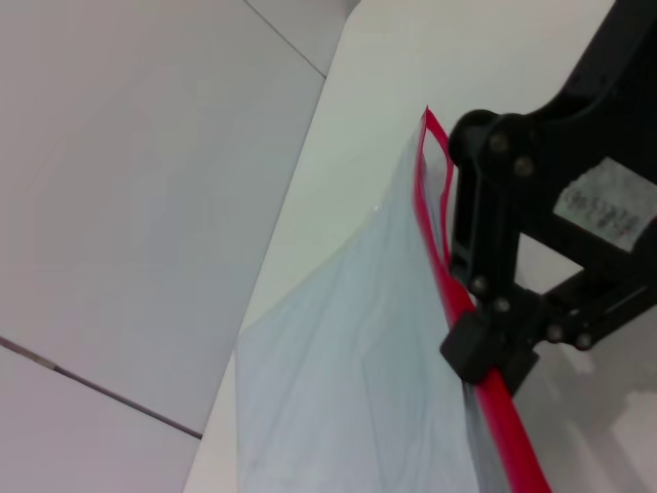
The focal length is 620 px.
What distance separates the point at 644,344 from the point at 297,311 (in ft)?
0.780

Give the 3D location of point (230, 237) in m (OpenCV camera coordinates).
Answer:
(-0.071, -0.009, 0.487)

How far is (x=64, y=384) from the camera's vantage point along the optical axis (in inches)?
15.00

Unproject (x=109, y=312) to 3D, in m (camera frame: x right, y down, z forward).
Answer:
(-0.138, 0.041, 0.408)

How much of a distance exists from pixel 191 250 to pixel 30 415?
0.503 feet

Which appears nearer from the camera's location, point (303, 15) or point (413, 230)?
point (413, 230)

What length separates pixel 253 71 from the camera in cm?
55.0

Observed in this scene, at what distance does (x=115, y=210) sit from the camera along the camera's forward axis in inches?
16.78

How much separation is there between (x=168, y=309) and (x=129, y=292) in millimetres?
30

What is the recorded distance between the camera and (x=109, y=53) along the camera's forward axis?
45.0 cm

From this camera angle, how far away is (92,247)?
41.0cm

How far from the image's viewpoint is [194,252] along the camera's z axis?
0.461 m

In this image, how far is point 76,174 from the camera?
0.413 meters

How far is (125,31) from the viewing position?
0.464 m

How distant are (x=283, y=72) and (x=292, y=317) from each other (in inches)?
10.37

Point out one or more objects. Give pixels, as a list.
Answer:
- zipper [505,416]

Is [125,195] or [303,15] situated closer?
[125,195]
